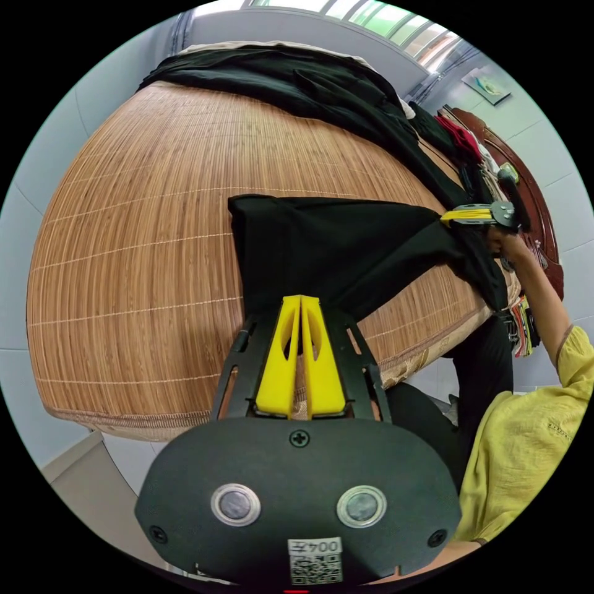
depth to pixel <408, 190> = 17 inches
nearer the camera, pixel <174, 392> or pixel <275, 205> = pixel <174, 392>
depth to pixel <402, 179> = 17 inches
